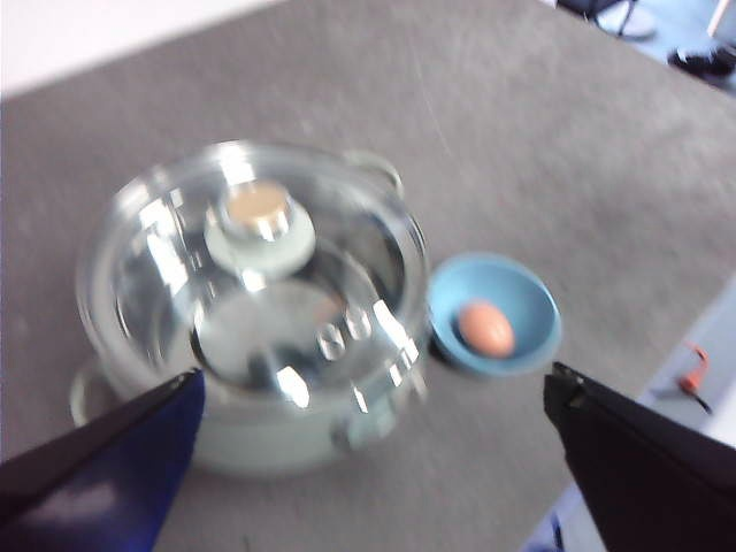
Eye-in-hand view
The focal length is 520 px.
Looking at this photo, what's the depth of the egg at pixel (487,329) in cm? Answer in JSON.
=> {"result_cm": 47.4}
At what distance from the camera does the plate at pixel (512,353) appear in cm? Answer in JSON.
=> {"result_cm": 47.3}
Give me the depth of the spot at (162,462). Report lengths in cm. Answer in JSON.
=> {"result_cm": 11.0}
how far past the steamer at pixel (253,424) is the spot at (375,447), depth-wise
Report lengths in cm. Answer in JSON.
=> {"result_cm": 13.3}
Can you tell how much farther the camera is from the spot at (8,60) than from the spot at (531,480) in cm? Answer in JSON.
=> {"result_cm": 21.6}
